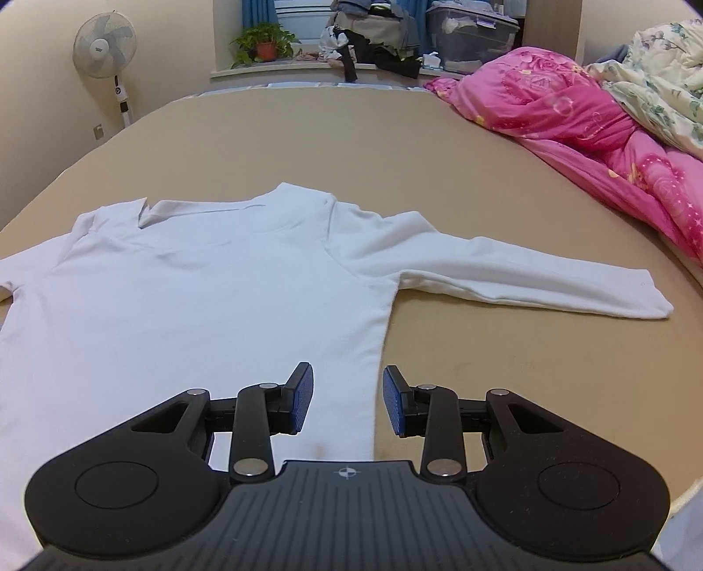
the point at (313, 157) to the potted plant near (263, 44) straight line:
1844 mm
distant one of the point at (549, 316), the point at (86, 349):
the point at (549, 316)
